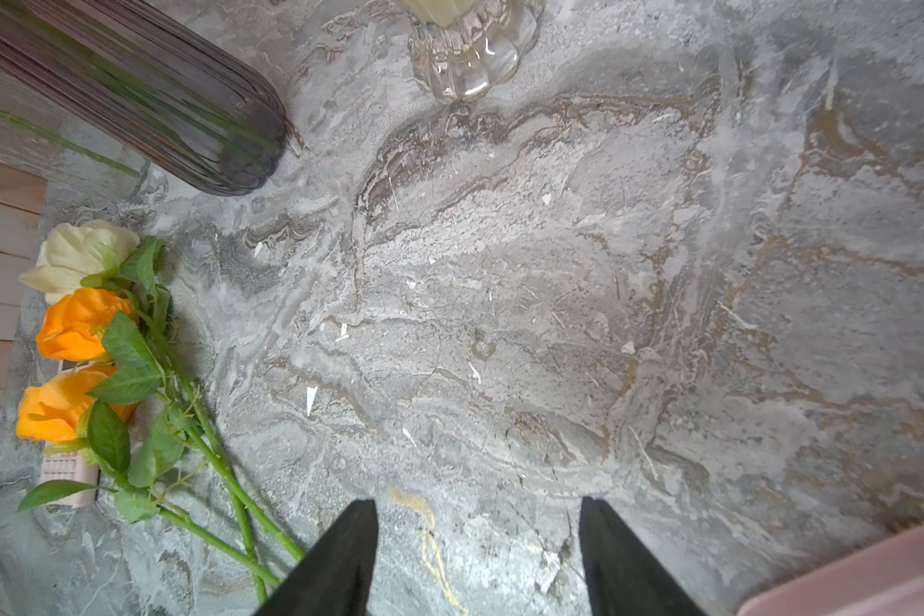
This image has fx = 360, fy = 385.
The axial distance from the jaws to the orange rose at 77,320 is 21.1 cm.
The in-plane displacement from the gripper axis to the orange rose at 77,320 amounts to 35.5 cm to the left and 5.6 cm down.
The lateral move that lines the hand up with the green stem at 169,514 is 23.0 cm to the left.
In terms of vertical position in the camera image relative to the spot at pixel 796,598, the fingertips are further up.
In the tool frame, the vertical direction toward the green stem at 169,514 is down.
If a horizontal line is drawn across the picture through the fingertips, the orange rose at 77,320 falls above it.
